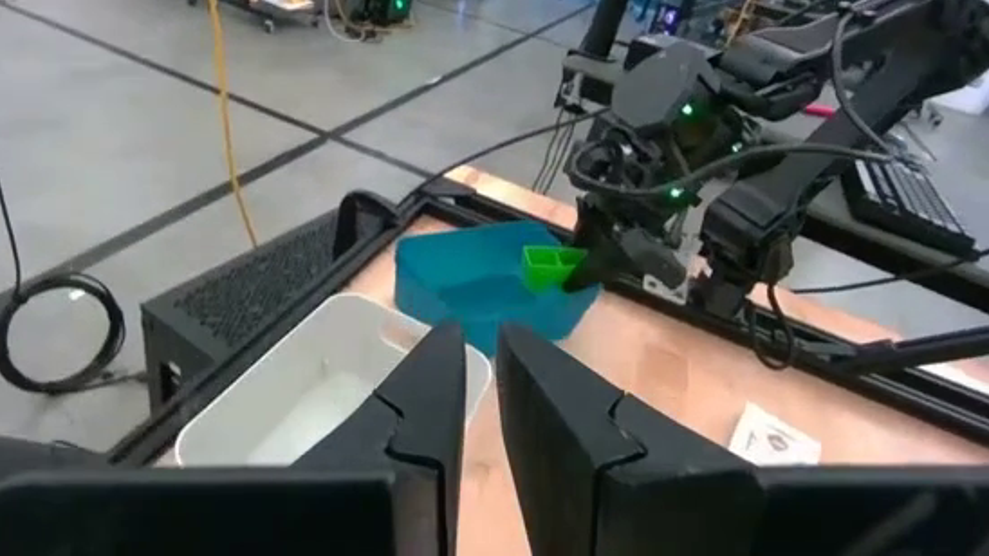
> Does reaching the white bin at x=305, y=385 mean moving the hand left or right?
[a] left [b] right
[a]
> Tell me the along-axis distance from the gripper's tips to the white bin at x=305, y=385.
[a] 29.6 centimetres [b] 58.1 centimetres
[a]
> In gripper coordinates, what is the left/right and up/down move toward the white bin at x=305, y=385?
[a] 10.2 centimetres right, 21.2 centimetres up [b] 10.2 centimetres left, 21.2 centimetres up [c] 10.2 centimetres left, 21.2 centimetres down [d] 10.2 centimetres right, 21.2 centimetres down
[c]
